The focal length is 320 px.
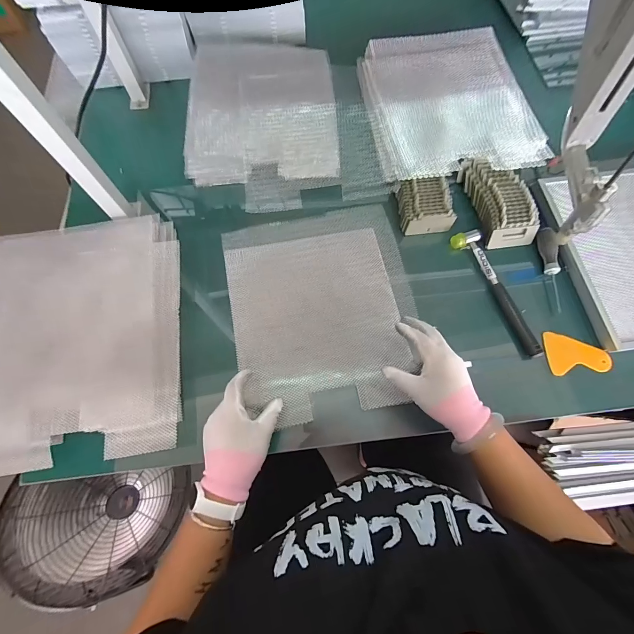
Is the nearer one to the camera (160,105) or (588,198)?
(588,198)

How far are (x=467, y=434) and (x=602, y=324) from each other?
324mm

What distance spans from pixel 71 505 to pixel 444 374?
0.938 metres

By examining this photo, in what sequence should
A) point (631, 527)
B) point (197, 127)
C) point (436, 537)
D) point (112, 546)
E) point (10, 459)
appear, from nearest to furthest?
point (436, 537), point (10, 459), point (197, 127), point (112, 546), point (631, 527)

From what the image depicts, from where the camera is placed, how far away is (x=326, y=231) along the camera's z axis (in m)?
0.533

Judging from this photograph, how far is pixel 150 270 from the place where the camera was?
52.2 cm

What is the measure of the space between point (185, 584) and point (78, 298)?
0.444 m

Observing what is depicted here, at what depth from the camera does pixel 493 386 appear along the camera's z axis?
1076mm

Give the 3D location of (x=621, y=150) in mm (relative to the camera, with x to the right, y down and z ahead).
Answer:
(786, -430, 818)

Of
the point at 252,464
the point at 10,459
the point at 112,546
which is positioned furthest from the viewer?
the point at 112,546

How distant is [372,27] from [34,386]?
1202 millimetres

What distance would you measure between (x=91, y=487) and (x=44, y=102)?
84.9 cm

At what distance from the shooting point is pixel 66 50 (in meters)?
0.609

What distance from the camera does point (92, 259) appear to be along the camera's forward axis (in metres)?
0.529

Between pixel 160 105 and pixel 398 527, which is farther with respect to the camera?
pixel 160 105

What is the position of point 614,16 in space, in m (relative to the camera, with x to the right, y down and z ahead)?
(0.176, -0.177, 0.186)

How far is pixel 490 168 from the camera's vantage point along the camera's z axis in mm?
594

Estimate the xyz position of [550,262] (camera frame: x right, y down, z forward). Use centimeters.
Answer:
(41.2, -9.6, 55.9)

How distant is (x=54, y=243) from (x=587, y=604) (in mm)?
744

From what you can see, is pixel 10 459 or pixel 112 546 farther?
pixel 112 546

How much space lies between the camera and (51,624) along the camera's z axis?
140.8cm

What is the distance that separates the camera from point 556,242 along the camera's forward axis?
21.80 inches

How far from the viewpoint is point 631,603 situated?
0.699 ft
